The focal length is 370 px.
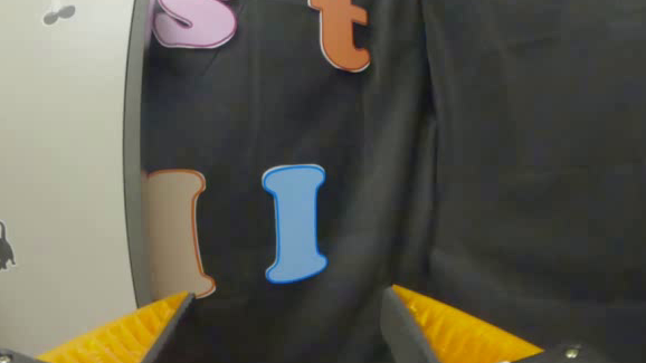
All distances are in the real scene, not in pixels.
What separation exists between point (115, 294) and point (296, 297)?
1.969 ft

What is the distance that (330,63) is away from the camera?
836mm

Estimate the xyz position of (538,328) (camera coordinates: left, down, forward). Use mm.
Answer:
(-539, 425, 706)

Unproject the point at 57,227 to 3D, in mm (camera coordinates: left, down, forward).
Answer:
(242, 56, 263)

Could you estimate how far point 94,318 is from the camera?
0.901 feet

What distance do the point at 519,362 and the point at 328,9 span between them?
95.1 cm

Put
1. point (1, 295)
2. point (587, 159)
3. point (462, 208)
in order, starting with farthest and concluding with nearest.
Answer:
point (462, 208), point (587, 159), point (1, 295)

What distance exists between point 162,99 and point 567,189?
91.4 cm

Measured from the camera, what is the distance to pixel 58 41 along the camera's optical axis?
25.8cm

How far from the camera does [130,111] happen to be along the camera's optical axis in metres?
0.298

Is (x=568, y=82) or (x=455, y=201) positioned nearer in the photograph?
(x=568, y=82)

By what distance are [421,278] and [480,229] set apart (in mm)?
243

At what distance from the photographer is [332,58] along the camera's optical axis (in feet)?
2.755

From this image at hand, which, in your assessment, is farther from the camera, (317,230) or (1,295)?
(317,230)

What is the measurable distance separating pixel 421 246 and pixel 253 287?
1.574ft

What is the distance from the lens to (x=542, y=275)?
2.364ft

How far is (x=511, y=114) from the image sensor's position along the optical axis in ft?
2.621

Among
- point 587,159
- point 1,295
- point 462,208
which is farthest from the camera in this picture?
point 462,208

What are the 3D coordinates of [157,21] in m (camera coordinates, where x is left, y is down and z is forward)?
(0.348, -0.381, 0.627)

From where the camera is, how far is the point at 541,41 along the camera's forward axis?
70.1cm

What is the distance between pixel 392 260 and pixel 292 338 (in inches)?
13.99

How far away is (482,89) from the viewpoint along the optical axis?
863 millimetres

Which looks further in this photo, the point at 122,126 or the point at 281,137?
the point at 281,137
